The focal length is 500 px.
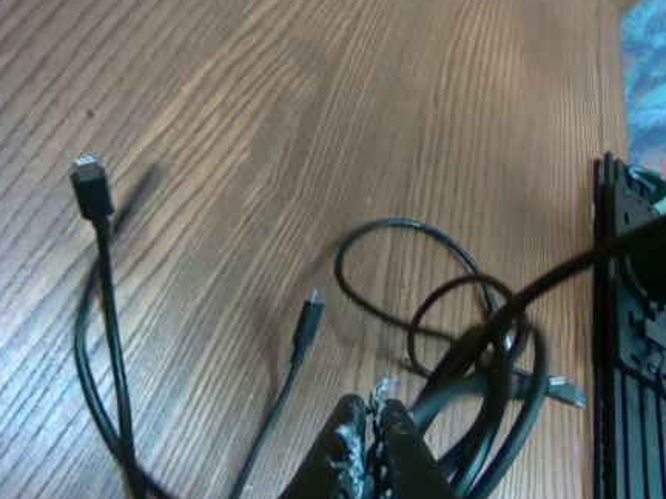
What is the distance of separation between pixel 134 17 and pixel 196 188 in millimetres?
126

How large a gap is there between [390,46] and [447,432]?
32.2 cm

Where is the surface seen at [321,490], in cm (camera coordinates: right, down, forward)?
(-0.1, 2.9, 6.1)

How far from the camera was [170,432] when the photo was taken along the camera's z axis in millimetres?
242

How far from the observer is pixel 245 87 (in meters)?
0.347

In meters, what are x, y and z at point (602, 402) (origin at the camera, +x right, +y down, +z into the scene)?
(0.205, 0.117, 0.365)

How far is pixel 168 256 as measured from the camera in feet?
0.904

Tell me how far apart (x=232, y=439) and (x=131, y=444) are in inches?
1.78

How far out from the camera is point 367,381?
0.296m

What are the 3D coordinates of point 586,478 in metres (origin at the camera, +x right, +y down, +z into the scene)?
(0.178, 0.161, 0.336)

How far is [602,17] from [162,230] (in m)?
0.727

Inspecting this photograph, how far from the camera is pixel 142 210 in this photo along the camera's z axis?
27.9 cm

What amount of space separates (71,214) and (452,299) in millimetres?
238

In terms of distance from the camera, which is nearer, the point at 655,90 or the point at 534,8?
the point at 534,8

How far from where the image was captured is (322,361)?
0.948ft

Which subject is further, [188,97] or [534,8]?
[534,8]

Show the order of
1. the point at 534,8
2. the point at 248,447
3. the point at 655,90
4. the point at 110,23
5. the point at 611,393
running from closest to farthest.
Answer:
1. the point at 248,447
2. the point at 110,23
3. the point at 611,393
4. the point at 534,8
5. the point at 655,90

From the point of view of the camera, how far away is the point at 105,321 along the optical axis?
0.249 meters

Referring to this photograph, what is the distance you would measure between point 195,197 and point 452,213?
194mm

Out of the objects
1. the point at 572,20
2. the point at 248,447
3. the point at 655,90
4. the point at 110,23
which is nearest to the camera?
the point at 248,447

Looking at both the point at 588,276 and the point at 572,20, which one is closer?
the point at 588,276

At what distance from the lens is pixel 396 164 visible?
38.1 cm

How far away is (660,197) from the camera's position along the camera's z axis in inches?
19.90
